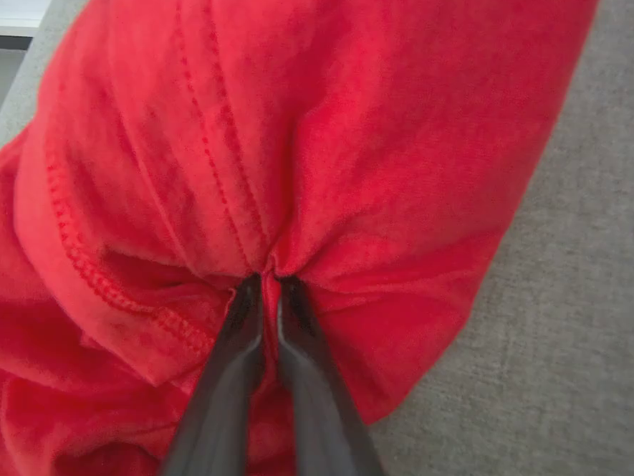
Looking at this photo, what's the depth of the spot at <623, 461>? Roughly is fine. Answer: That's 95 millimeters.
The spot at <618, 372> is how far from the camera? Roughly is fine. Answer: 101 millimeters, roughly.
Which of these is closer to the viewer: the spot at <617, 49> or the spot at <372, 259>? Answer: The spot at <372, 259> is closer to the camera.
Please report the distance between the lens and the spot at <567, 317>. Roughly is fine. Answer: 107 millimeters or so.
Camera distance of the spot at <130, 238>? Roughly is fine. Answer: Its depth is about 88 millimeters.
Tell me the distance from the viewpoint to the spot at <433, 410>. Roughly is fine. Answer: It's roughly 105 millimeters from the lens.
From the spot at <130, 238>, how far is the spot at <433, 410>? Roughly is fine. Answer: About 96 millimeters, straight-line.
